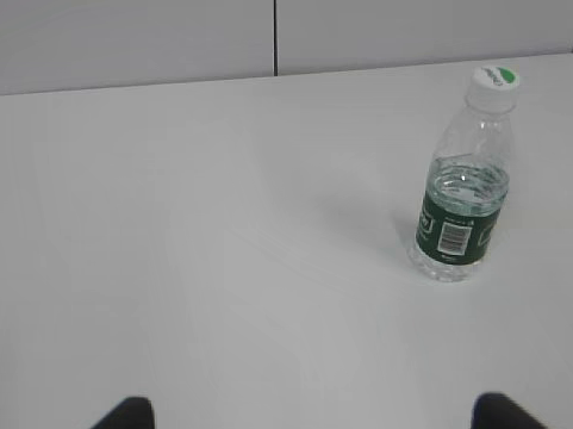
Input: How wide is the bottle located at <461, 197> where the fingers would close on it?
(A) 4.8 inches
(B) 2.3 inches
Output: B
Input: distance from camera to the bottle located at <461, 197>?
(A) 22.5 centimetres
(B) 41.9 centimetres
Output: B
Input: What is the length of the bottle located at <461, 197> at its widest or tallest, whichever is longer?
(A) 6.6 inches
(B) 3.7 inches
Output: A
